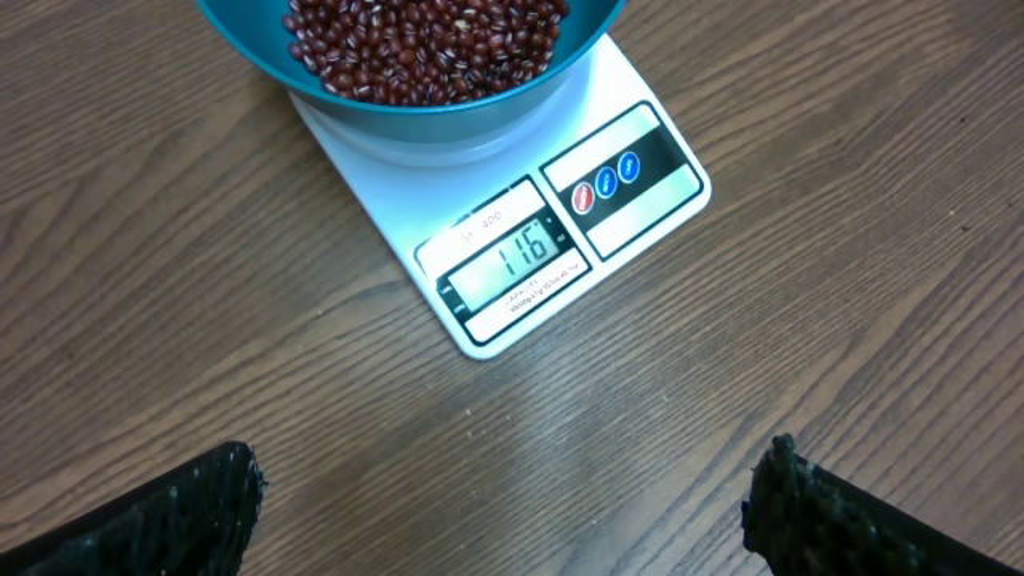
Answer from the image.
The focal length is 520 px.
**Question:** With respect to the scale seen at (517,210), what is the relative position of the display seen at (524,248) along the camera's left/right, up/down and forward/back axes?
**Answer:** 0.1 inches right; 0.7 inches down; 0.0 inches back.

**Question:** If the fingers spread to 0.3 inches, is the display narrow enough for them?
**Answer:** No.

